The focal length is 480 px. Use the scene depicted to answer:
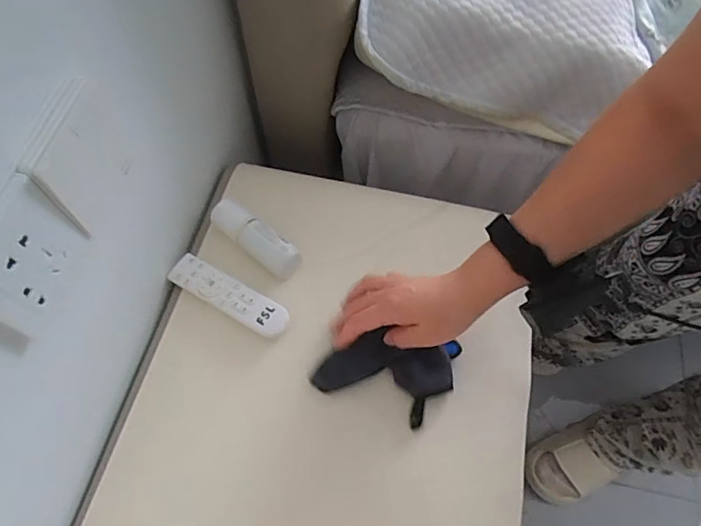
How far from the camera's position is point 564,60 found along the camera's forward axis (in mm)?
574

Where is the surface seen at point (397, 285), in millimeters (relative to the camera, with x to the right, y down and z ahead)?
(46, 22, 475)

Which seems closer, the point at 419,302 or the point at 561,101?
the point at 419,302

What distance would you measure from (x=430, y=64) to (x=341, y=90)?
152mm

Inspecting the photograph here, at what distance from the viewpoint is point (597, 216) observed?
1.261ft

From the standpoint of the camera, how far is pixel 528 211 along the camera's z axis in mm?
408

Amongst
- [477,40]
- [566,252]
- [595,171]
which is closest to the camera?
[595,171]

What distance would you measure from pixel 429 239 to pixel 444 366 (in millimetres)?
188

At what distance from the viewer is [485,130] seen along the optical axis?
64.0cm

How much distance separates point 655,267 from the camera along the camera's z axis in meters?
0.564

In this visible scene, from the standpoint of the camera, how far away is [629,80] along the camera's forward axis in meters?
0.596

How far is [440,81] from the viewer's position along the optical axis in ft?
1.966

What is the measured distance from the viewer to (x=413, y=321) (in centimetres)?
45.0

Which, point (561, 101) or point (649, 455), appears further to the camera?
point (649, 455)

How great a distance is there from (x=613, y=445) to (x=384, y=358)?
2.016 feet

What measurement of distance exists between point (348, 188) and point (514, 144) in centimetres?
22.9

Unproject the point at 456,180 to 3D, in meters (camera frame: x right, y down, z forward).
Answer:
(0.154, -0.120, 0.700)

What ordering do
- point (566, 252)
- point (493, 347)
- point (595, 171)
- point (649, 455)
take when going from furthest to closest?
point (649, 455), point (493, 347), point (566, 252), point (595, 171)

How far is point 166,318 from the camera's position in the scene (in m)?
0.536

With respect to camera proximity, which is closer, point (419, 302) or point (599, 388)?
point (419, 302)

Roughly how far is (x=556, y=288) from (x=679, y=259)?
0.743 ft

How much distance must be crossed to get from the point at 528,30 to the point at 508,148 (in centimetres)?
14.4

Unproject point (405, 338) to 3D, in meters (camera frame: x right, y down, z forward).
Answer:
(0.052, 0.071, 0.459)
